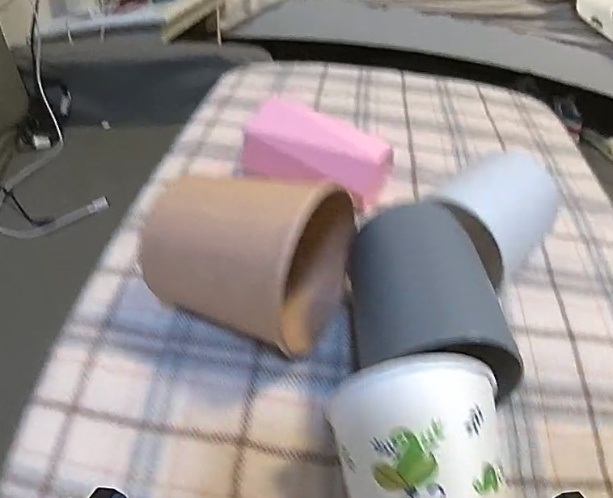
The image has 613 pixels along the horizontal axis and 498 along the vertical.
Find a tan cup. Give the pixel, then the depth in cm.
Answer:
(242,260), 21.6 cm

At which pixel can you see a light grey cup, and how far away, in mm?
[505,204], 263 mm

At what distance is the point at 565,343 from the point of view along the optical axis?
26.7 centimetres

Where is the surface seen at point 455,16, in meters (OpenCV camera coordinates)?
(0.444, -0.753, 1.401)

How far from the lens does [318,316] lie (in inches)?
10.85

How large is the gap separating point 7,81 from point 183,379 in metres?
0.892

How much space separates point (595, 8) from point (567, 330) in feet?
4.848

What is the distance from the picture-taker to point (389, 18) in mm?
1434

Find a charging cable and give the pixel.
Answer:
[69,220]

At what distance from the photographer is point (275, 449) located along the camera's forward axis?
0.708 feet

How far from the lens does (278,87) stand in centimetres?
54.0

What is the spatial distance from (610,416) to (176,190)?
26.4cm

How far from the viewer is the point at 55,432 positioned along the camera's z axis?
0.714 ft

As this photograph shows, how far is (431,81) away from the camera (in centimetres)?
57.8

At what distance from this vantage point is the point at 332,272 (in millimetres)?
286

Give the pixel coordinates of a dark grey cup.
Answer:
(424, 293)

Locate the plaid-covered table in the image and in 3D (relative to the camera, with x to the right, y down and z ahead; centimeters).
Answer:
(209, 446), at (-4.6, 9.0, 21.6)

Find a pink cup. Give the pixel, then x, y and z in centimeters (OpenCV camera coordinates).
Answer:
(314,151), at (0.5, -6.7, 33.6)

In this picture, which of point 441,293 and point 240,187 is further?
point 240,187

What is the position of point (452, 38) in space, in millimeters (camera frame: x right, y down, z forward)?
(440, -687, 1436)

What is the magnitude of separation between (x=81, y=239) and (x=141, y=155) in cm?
22.3

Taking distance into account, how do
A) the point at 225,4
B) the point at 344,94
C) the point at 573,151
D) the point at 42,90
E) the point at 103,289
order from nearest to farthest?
1. the point at 103,289
2. the point at 573,151
3. the point at 344,94
4. the point at 42,90
5. the point at 225,4

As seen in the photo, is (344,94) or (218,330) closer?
(218,330)
